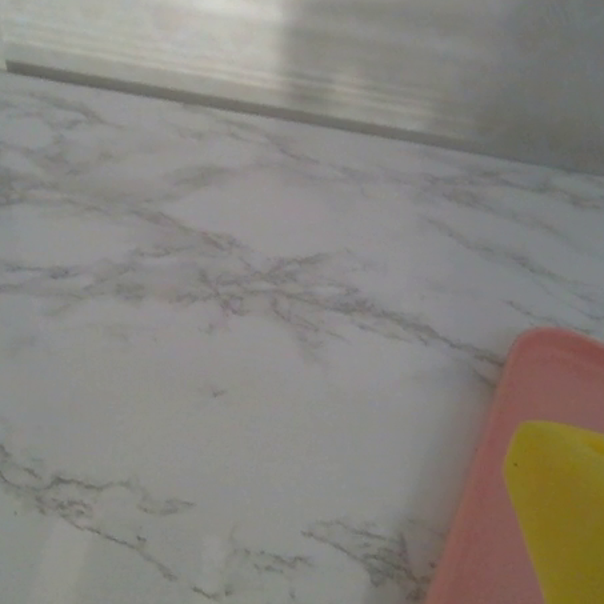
### Do you need to move left to be aligned with the pink tray located at [560, 391]?
(A) No (B) Yes
(A)

### What distance separates the pink tray located at [560, 391] from the camera?
(A) 38.1 cm (B) 24.6 cm (C) 59.0 cm (D) 91.4 cm
(B)

